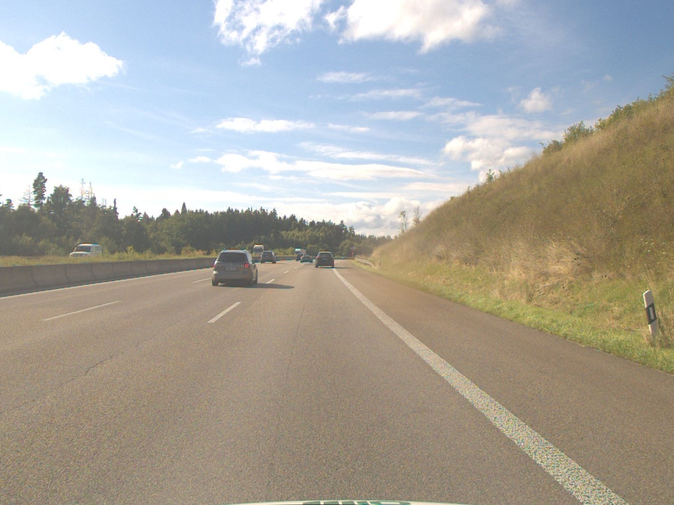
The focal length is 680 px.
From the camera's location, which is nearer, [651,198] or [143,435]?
[143,435]

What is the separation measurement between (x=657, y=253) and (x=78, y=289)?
1986cm

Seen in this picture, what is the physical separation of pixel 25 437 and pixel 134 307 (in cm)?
1284

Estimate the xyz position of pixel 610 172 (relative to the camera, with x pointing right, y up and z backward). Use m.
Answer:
(13.90, 3.89, -34.89)

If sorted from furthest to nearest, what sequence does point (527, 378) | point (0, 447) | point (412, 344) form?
1. point (412, 344)
2. point (527, 378)
3. point (0, 447)

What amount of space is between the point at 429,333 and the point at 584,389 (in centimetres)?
528

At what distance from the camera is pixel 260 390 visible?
7.49 metres

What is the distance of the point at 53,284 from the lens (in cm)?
2720

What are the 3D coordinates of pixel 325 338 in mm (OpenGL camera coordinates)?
(-203, -1470, -12100)

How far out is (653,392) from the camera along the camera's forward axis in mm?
7831

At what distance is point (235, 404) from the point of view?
22.2ft

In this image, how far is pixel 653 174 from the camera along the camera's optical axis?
2276cm

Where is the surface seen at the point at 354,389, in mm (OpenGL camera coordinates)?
(202, -1472, -7686)

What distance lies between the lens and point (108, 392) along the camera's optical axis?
7326 millimetres

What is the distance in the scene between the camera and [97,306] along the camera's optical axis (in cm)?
1811

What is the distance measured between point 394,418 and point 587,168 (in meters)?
36.4

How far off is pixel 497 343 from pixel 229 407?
6402 millimetres

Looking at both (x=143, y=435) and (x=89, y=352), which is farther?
(x=89, y=352)

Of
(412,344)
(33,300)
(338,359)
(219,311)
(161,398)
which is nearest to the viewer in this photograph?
(161,398)

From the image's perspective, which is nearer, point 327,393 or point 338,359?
point 327,393

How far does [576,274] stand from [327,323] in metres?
11.2

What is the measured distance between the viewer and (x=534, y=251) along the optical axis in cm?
2573

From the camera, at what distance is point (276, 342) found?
37.9ft
